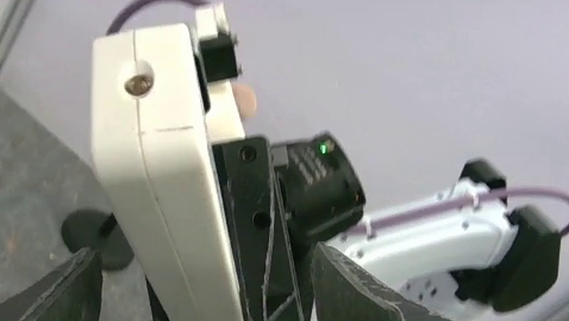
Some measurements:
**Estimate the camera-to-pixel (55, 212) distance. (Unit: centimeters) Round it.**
approximately 72 centimeters

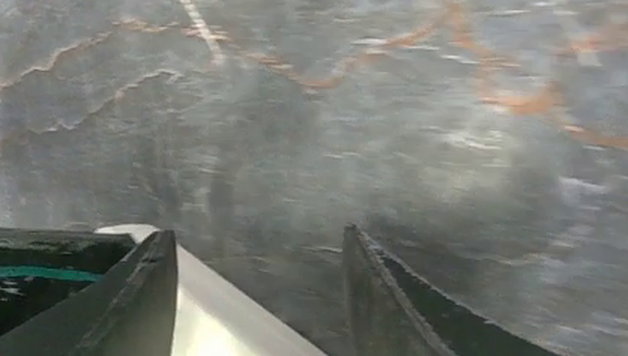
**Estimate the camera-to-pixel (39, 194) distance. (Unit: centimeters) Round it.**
approximately 21 centimeters

